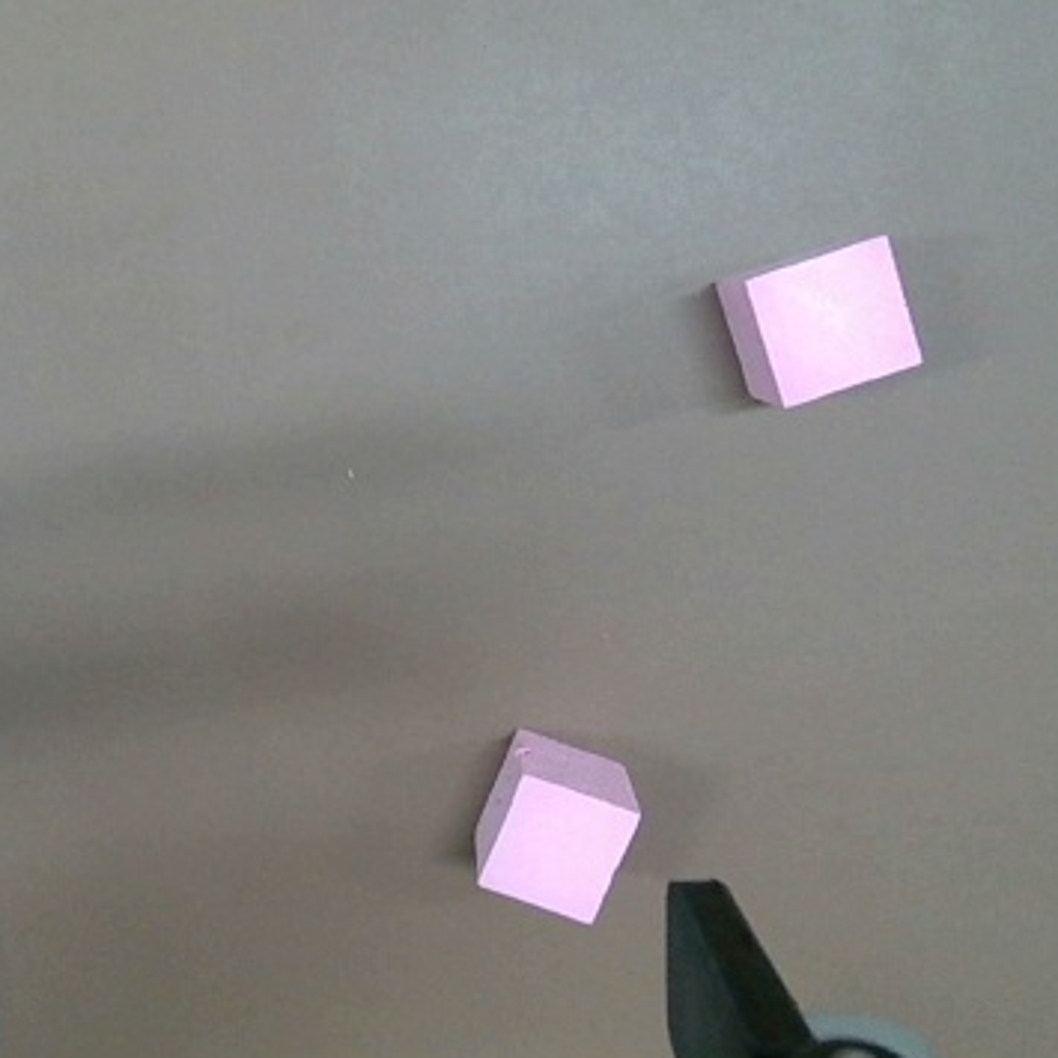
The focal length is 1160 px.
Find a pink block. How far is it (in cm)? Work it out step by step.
Position in the image: (821, 326)
Edges: (737, 349), (903, 301)
Apparent size = √((903 − 737)² + (349 − 301)²) = 173 px
Actual size ≈ 7.2 cm
Depth = focal length × actual size / apparent size = 1160 × 7.2 / 173 = 48.3 cm
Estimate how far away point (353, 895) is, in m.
0.615
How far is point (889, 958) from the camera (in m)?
0.607
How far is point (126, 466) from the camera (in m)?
0.583
